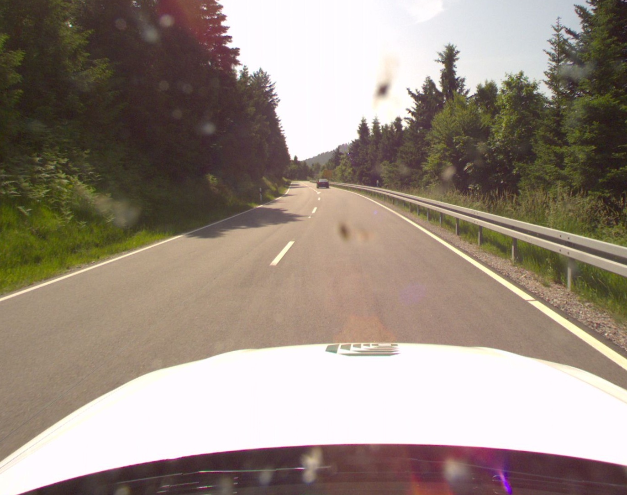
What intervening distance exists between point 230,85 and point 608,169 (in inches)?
956

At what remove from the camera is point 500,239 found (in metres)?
8.88

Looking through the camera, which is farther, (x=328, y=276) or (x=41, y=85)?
(x=41, y=85)

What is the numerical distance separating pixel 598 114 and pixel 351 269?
11.7 metres

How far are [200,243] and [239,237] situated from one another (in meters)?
1.25

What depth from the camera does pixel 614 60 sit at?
13.7m

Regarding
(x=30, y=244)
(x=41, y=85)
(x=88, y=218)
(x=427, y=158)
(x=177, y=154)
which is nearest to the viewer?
(x=30, y=244)

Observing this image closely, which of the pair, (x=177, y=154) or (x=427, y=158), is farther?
(x=427, y=158)

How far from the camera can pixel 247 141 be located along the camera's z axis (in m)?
38.9

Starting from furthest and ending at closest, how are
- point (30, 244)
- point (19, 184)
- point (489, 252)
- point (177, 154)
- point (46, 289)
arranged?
point (177, 154) > point (19, 184) > point (30, 244) > point (489, 252) > point (46, 289)

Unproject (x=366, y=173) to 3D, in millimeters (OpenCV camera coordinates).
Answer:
(9562, -12857, 76236)

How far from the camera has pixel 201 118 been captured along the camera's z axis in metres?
24.9

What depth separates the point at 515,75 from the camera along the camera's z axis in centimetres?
2717

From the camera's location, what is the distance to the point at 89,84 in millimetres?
19474

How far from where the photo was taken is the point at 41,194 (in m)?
13.0

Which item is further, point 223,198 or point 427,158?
point 427,158

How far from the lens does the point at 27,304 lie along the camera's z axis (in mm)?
6562

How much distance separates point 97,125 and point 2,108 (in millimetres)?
5804

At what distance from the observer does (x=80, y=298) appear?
6737 mm

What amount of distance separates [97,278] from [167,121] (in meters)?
17.1

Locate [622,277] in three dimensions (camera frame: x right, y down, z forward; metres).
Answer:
(3.50, 0.35, 4.80)

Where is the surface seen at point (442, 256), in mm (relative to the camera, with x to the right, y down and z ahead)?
(2480, 162, 8319)

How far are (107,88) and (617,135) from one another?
21242 mm
